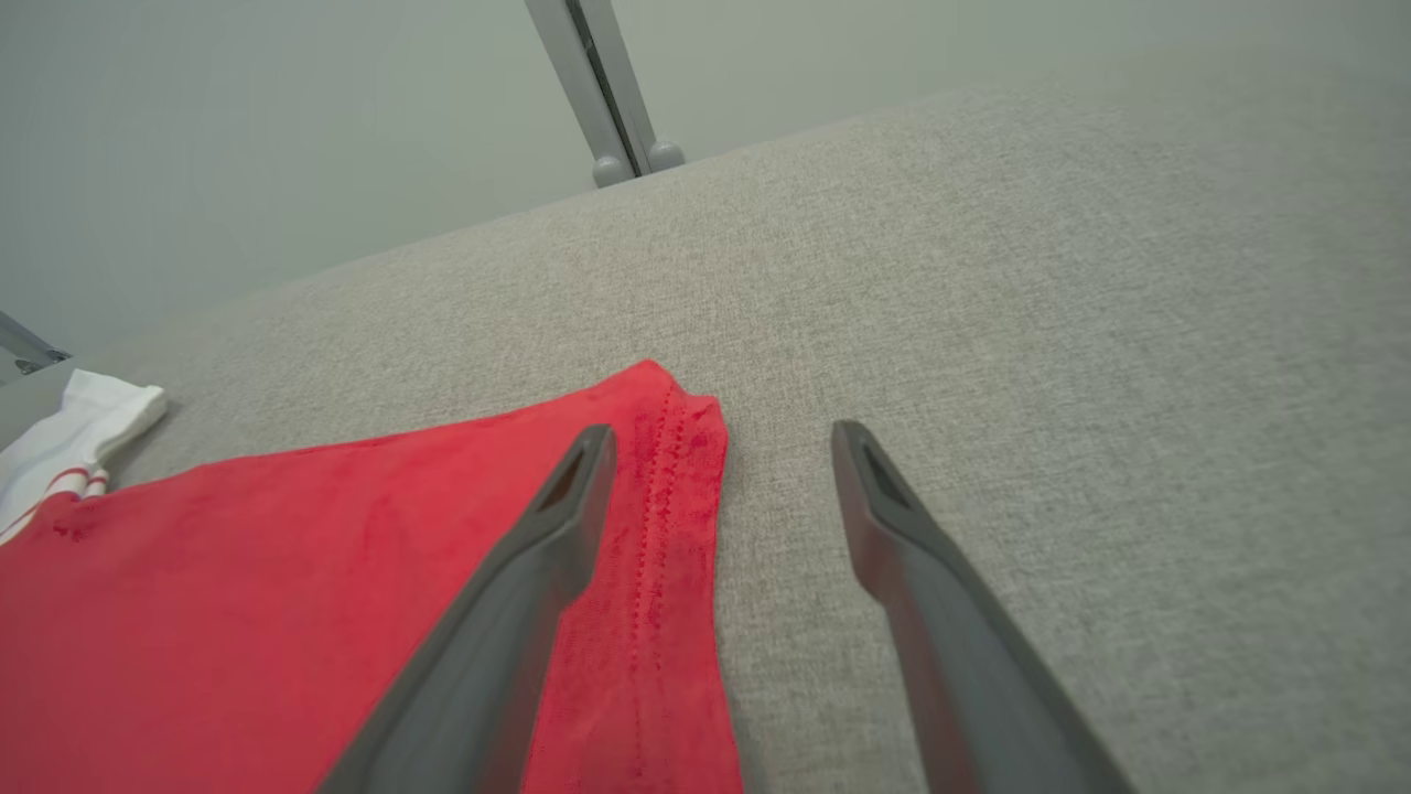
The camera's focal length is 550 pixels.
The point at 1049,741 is 2 in above the table.
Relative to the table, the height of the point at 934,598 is 2 in.
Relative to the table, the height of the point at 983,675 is 2 in.
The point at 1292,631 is 0 in above the table.
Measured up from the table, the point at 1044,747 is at 2 in.
